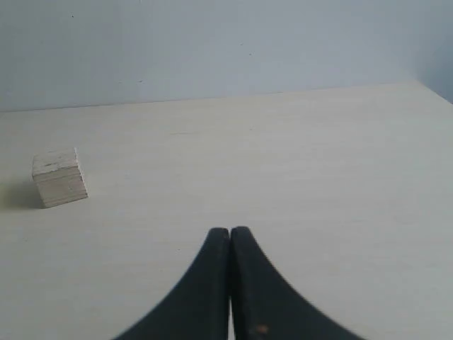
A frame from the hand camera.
- How far must I translate sideways so my jaws align with the small cube near (59, 178), in millimetres?
= left by 193
- Compute the distance along the gripper's forward axis from the finger tips to the small cube near (59, 178). In millimetres, please.
= 278
